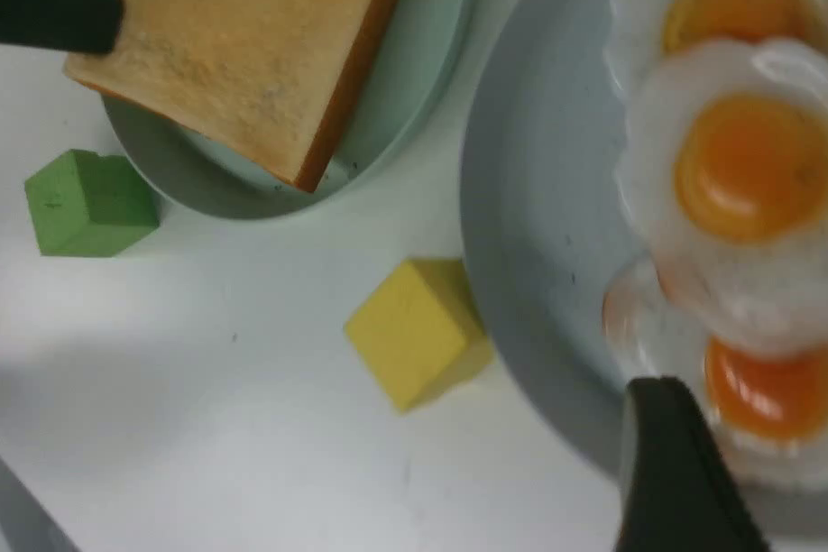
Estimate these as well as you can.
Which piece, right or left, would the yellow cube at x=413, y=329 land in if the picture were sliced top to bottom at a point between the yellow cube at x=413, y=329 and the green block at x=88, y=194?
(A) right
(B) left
A
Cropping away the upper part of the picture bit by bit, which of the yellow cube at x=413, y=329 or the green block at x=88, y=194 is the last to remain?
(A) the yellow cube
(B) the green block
A
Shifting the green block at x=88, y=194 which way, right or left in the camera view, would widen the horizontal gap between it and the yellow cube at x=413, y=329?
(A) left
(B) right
A
